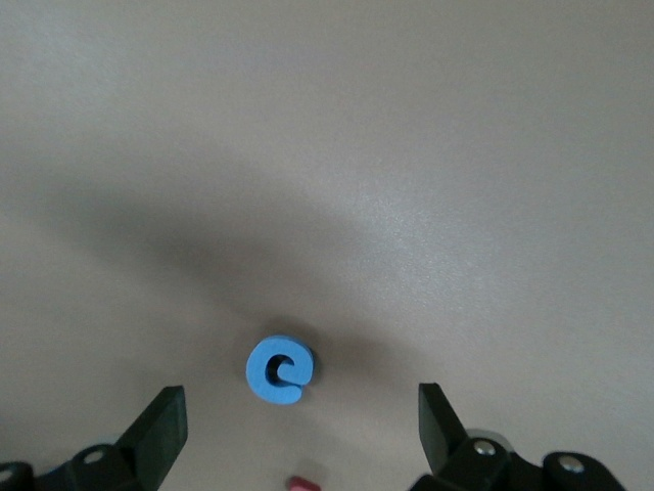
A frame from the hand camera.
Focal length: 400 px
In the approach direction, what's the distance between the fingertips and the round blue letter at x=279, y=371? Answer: Roughly 1.0 inches
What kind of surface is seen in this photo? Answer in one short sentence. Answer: It is a plain, smooth, pale grey surface.
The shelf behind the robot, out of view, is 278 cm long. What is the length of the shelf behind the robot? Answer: 278 cm
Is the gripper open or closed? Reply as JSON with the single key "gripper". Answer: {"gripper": "open"}
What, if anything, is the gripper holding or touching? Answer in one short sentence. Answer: The gripper isn't holding anything.
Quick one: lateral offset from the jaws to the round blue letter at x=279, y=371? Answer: 0.5 inches to the left
